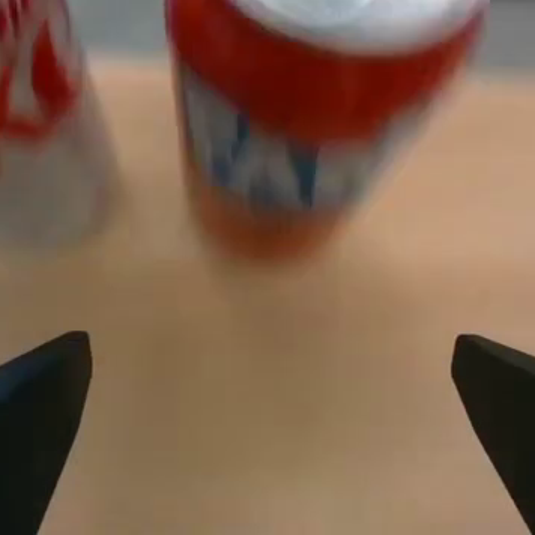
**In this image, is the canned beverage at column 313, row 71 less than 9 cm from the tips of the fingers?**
Yes

